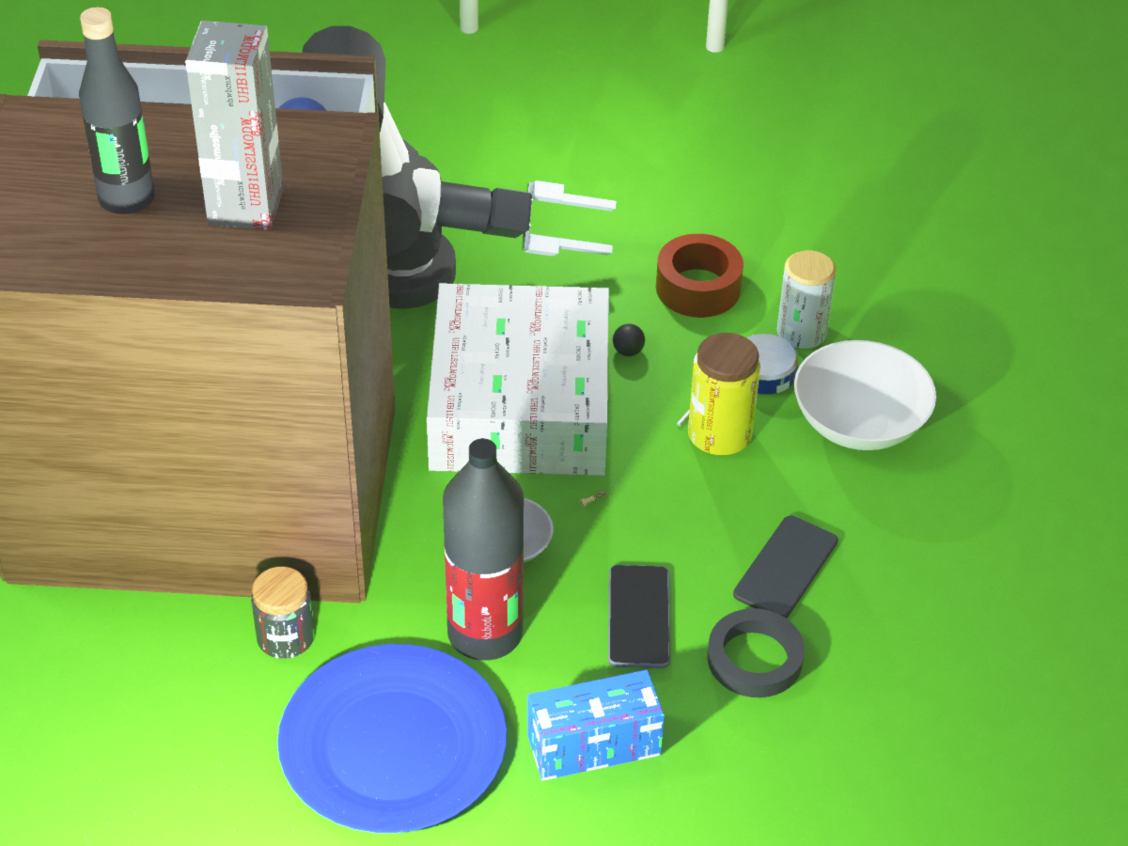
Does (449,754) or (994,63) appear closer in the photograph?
(449,754)

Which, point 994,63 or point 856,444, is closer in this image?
point 856,444

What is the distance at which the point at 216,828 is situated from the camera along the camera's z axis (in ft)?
7.46

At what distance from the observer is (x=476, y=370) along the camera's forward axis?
262.2cm

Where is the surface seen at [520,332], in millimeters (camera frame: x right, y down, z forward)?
(-55, -114, 2671)

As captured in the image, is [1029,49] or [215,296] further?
[1029,49]

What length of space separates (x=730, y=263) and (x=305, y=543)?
75.6 centimetres

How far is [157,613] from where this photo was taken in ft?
8.11

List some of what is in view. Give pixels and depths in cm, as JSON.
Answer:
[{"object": "bowl", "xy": [864, 394], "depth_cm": 273.2}]

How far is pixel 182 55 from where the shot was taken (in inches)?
96.81

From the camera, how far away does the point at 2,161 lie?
2292mm

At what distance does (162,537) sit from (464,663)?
1.229 feet

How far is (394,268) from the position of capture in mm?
2793

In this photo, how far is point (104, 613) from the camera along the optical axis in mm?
2471

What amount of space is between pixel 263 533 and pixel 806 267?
796 millimetres

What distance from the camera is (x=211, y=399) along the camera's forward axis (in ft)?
7.38

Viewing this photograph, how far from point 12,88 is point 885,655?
1577mm

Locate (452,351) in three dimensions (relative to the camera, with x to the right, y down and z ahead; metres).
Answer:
(-0.139, -0.090, 2.645)
